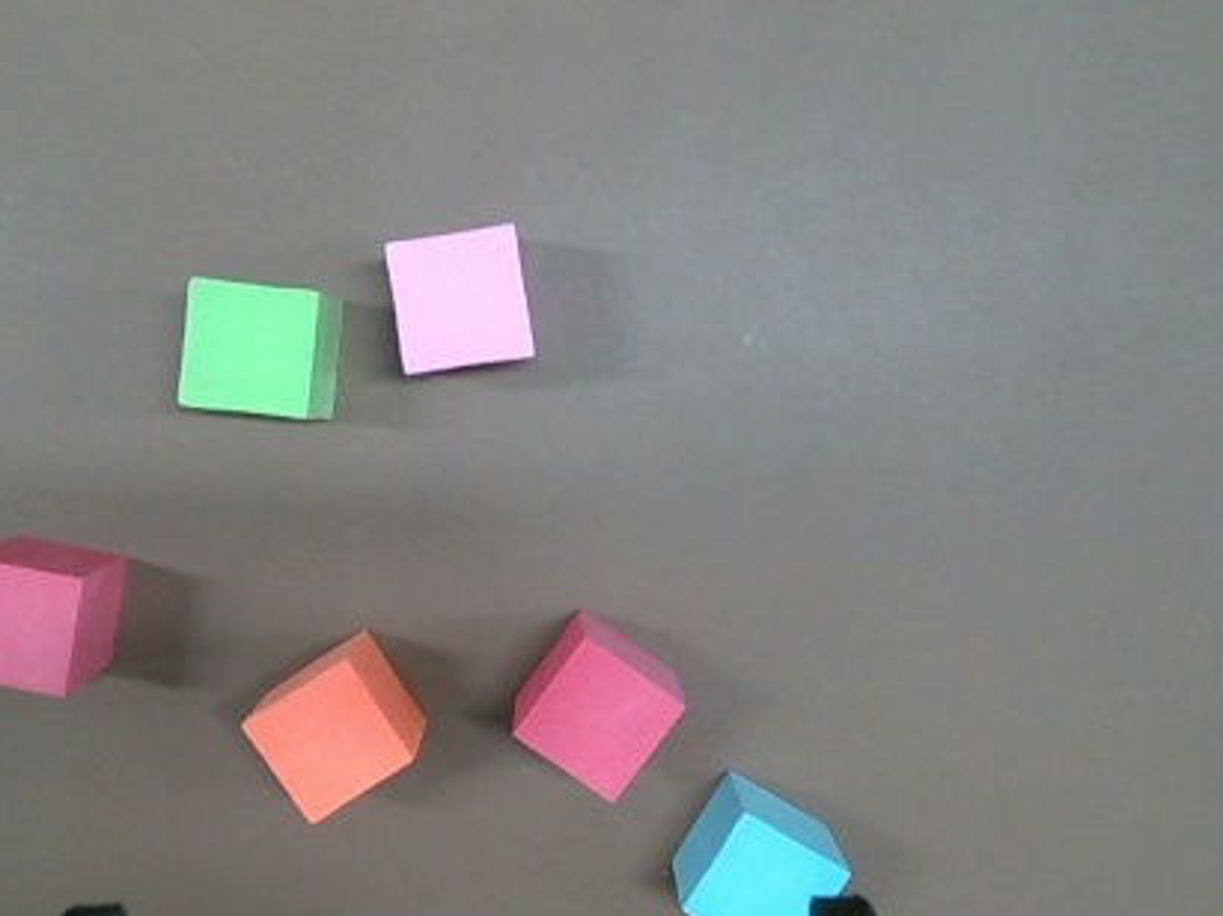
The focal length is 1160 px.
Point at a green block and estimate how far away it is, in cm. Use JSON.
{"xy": [260, 343], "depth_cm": 51.5}
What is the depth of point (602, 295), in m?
0.58
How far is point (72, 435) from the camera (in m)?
0.59
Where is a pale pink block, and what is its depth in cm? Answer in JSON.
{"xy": [459, 289], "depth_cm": 51.1}
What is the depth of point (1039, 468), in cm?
58.2
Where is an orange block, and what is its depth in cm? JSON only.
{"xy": [340, 727], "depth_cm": 54.1}
